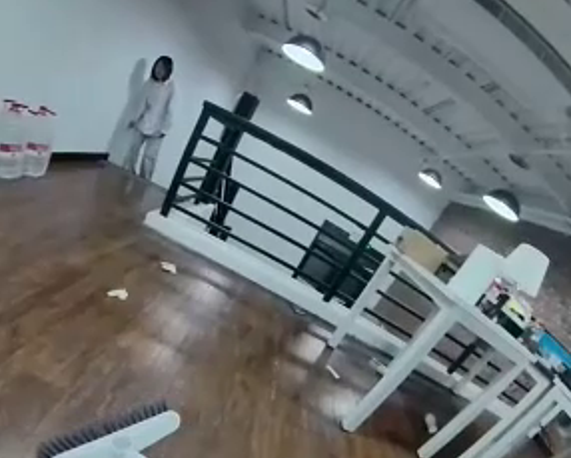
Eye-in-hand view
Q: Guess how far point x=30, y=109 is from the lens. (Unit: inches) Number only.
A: 74.9
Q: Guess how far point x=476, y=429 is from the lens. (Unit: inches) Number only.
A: 72.3
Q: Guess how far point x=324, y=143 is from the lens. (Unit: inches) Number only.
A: 268.6
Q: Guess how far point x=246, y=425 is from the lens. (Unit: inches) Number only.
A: 35.8
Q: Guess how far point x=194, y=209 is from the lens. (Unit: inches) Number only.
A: 114.5
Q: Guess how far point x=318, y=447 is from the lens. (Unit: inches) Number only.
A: 38.0
